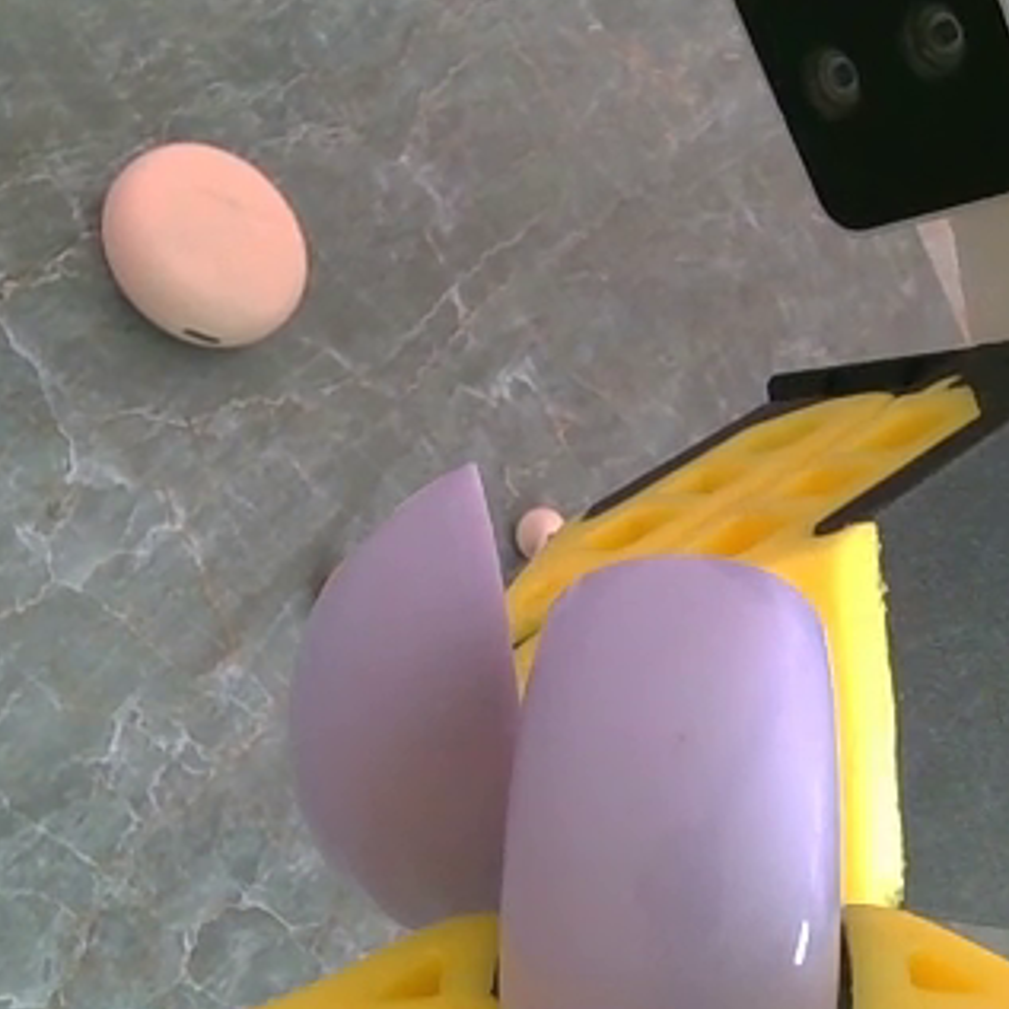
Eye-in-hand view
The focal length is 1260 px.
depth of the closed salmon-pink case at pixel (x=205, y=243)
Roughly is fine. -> 11 in
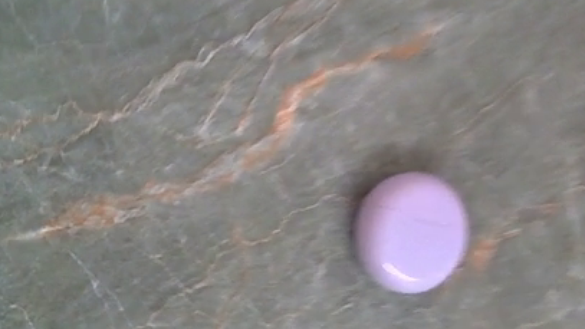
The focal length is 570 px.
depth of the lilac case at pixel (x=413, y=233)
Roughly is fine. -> 9 in
